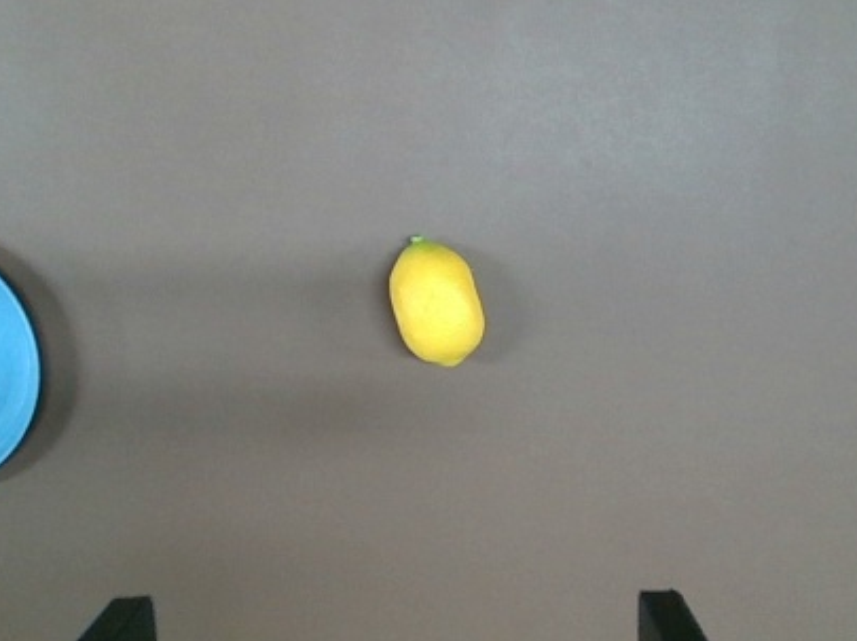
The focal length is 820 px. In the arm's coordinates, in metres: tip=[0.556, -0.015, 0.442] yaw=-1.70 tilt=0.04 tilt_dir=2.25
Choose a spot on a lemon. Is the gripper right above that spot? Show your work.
Lemon: at (436, 303)
Where the gripper would land: (447, 311)
Gap right in the image ≈ -0.007 m
Gap up in the image ≈ 0.005 m
Image right, in the arm's axes = (cos(yaw), sin(yaw)) = (cos(-1.70), sin(-1.70)) = (-0.129, -0.992)
Image up, in the arm's axes = (-sin(yaw), cos(yaw)) = (0.992, -0.129)
Move = gap right · image right + gap up · image up = -0.007 · (-0.129, -0.992) + 0.005 · (0.992, -0.129) = (0.006, 0.006) m
Target = tip + move = (0.556, -0.015) + (0.006, 0.006) = (0.562, -0.009) m
Length of the move = √(0.006² + 0.006²) = 0.008 m
Lined up (within 0.02 m)? 0.008 < 0.02, so yes
